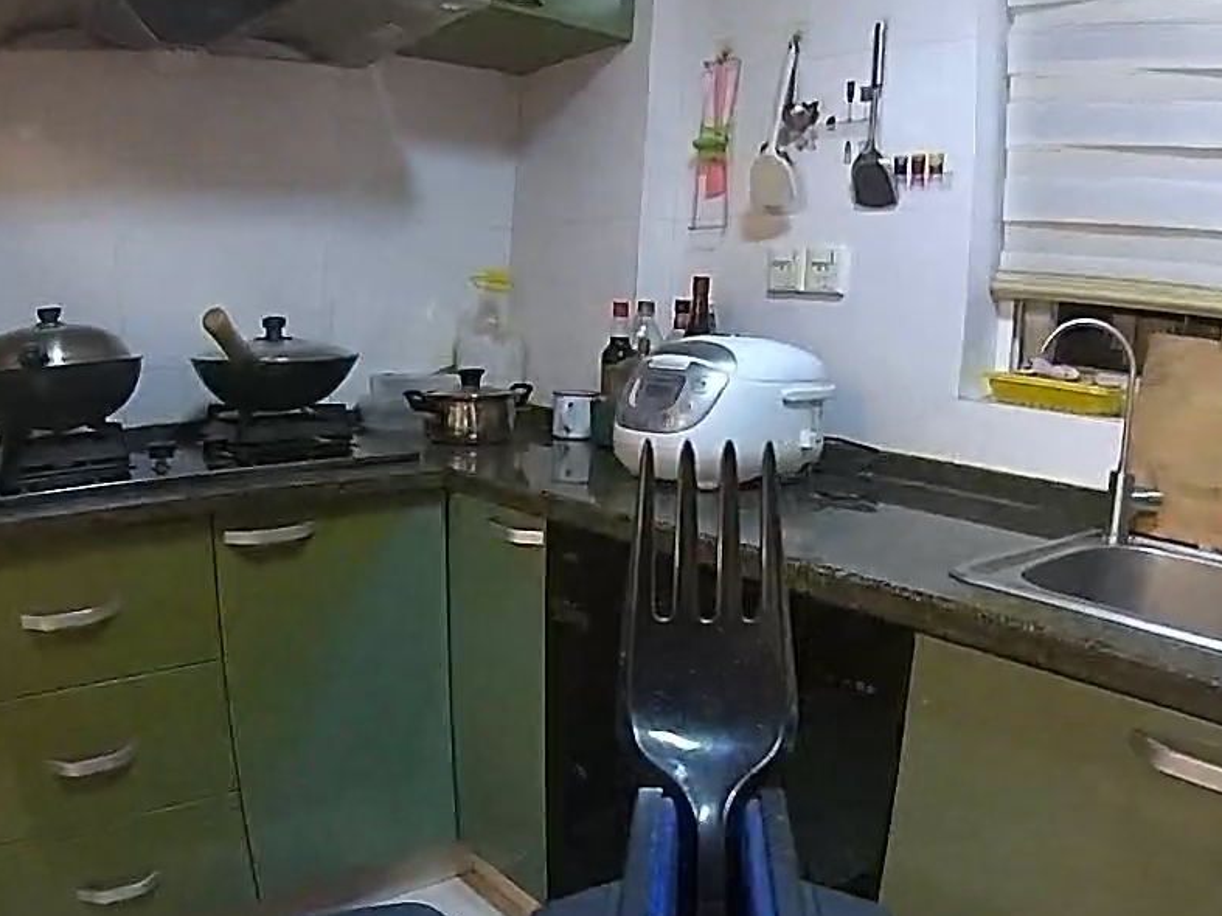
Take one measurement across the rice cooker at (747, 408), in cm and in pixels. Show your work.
True size ≈ 30.1 cm
Endpoints: (616, 403), (822, 411)
Apparent size = √((822 − 616)² + (411 − 403)²) = 206 px
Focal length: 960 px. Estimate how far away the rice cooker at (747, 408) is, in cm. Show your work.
Distance from the camera = focal length × true size ÷ apparent size = 960 × 30.1 ÷ 206 = 140.3 cm
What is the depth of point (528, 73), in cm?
194.4
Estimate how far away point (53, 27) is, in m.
1.155
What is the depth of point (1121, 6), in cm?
117.5
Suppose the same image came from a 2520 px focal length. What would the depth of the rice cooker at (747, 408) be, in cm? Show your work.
Distance from the camera = focal length × true size ÷ apparent size = 2520 × 30.1 ÷ 206 = 368.2 cm
